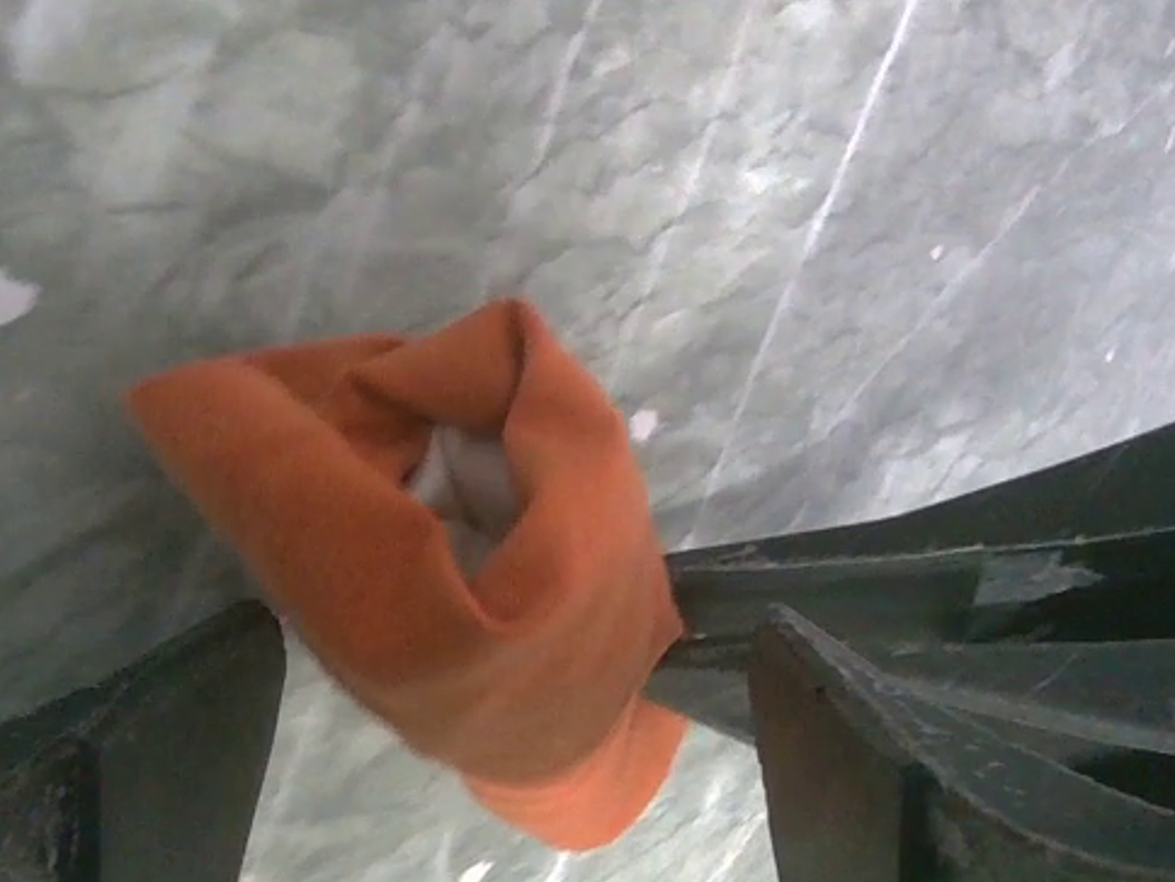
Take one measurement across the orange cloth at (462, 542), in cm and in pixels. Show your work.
True size ≈ 4.8 cm
Opposite edges: (319, 657), (619, 418)
Size in pixels = √((619 − 319)² + (657 − 418)²) = 384 px
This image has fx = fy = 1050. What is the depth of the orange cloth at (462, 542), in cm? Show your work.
Depth = focal length × true size ÷ size in pixels = 1050 × 4.8 ÷ 384 = 13.1 cm
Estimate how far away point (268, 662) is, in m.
0.14
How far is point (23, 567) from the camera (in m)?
0.13
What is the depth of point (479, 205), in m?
0.15
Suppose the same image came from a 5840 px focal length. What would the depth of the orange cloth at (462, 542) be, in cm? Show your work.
Depth = focal length × true size ÷ size in pixels = 5840 × 4.8 ÷ 384 = 73.0 cm
